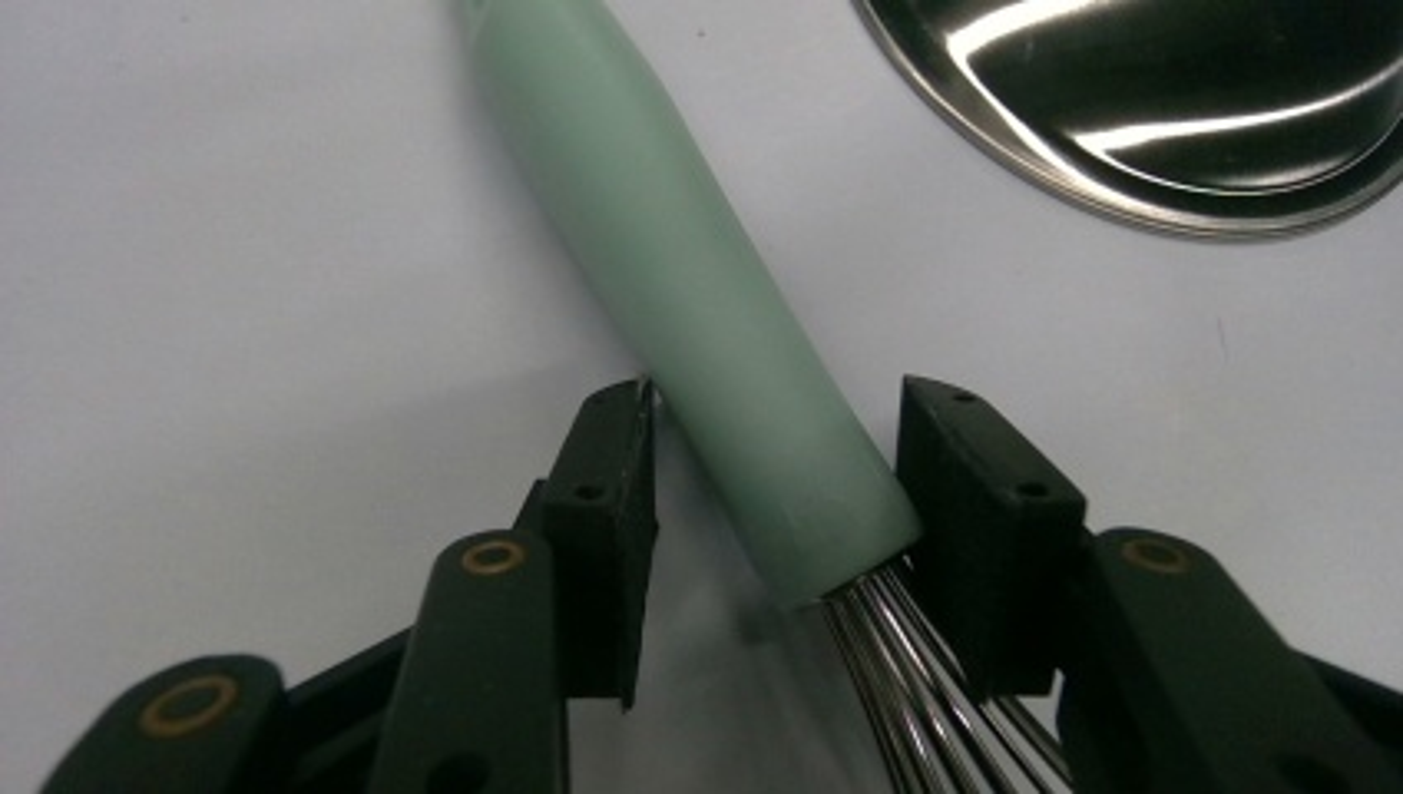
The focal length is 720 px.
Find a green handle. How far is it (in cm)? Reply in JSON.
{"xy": [617, 170], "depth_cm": 10.2}
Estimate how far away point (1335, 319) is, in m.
0.140
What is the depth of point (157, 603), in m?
0.100
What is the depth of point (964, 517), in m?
0.076
